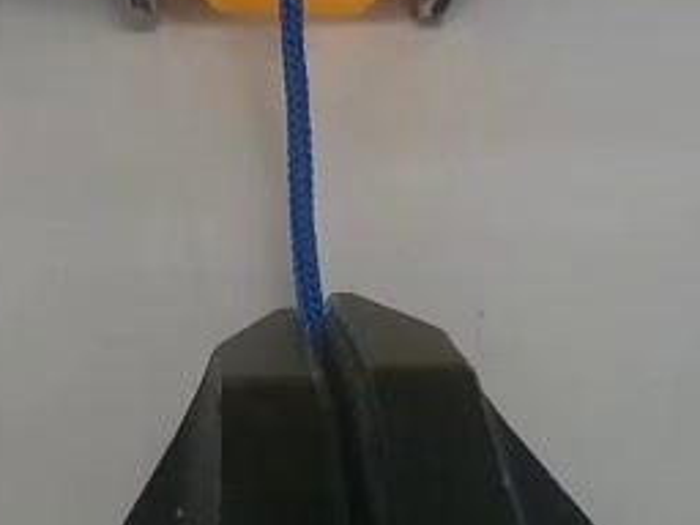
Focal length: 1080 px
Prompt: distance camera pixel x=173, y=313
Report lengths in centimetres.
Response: 11.2 centimetres

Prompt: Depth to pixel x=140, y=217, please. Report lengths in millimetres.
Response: 118 millimetres

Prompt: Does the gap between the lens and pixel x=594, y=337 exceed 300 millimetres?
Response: no

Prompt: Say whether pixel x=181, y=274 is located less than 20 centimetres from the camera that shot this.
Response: yes

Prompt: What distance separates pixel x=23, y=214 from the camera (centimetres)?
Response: 11.7 centimetres

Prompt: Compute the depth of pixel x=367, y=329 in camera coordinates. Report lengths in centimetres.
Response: 8.8 centimetres

